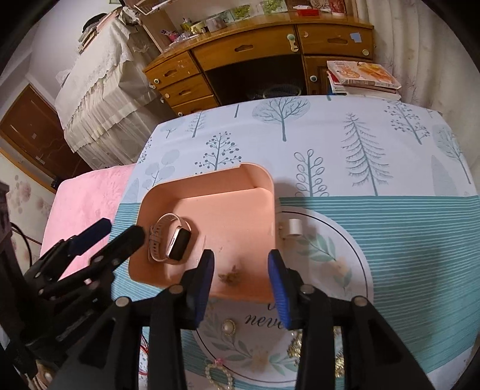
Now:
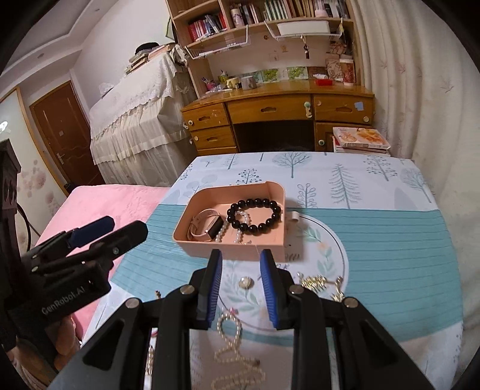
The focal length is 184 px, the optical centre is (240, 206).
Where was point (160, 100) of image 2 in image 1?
[119, 68]
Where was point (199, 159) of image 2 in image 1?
[159, 128]
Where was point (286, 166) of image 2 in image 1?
[273, 121]
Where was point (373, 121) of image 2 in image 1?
[374, 55]
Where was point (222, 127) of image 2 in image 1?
[193, 77]
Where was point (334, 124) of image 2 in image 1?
[327, 58]
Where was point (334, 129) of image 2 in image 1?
[329, 63]
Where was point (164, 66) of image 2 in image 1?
[115, 31]
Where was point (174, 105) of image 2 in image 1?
[136, 67]
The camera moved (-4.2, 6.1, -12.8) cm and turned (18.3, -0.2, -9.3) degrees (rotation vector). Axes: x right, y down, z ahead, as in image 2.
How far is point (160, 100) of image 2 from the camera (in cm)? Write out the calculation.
Same point in image 1: (119, 68)
Lens distortion: too large to triangulate
Depth by eye: about 105.9 cm
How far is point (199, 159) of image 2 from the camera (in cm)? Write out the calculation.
Same point in image 1: (159, 128)
Lens distortion: too large to triangulate
Depth by eye: about 56.5 cm
